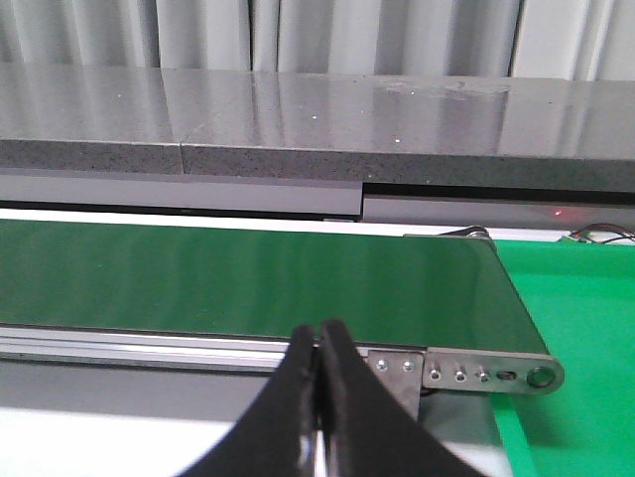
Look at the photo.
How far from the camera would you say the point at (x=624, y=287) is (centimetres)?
47.7 centimetres.
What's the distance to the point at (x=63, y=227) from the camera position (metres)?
0.434 metres.
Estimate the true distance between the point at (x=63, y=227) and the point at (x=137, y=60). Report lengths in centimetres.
88.4 centimetres.
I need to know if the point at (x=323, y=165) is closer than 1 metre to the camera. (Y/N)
Y.
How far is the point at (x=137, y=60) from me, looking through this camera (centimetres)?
119.3 centimetres.
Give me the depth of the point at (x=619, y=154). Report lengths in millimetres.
569 millimetres.
